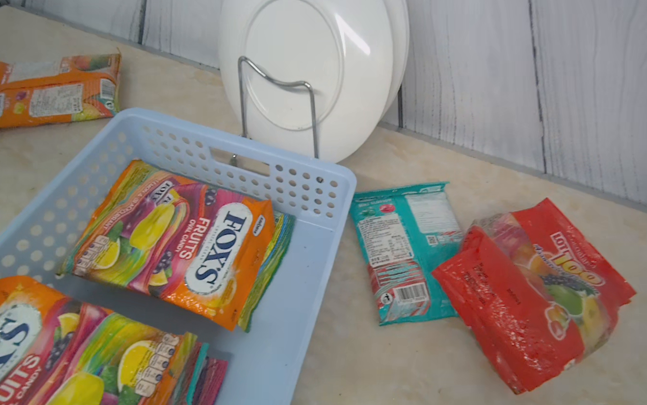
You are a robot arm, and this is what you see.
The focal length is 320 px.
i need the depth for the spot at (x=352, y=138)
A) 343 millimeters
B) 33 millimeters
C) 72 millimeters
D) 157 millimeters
A) 343 millimeters
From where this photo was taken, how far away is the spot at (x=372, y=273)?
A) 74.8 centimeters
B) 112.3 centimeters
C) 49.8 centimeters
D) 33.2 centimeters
D) 33.2 centimeters
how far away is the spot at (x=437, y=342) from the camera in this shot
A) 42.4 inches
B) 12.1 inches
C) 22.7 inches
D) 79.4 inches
B) 12.1 inches
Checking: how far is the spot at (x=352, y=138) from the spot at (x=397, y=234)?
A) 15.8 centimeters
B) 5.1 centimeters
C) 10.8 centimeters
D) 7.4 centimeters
C) 10.8 centimeters
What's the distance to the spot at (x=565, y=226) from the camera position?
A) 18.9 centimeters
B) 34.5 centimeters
B) 34.5 centimeters
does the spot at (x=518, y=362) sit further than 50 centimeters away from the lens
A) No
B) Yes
A) No
